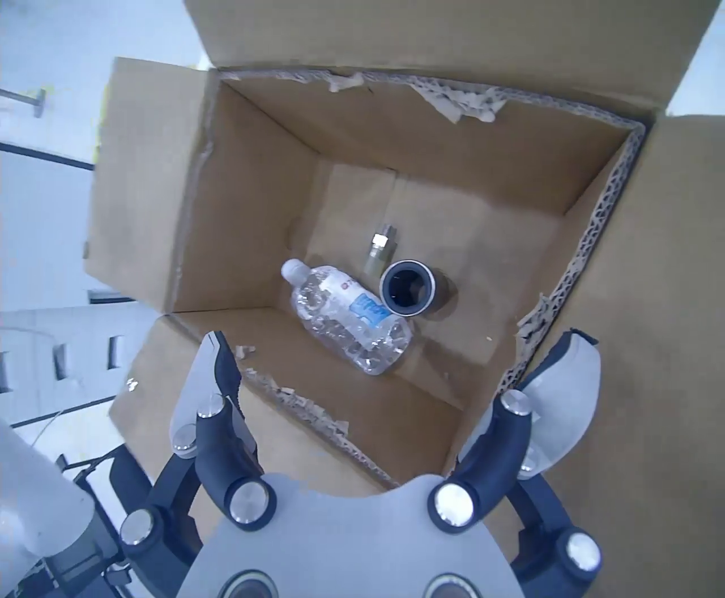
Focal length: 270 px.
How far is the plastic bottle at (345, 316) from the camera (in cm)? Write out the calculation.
True size ≈ 18.1 cm
Opposite edges: (281, 268), (399, 356)
Apparent size = sqrt((399 - 281)^2 + (356 - 268)^2) = 147 px
Distance from the camera = focal length * true size / apparent size = 270 * 18.1 / 147 = 33.2 cm
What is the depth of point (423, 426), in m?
0.249
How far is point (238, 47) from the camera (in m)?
0.186
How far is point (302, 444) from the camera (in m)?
0.192
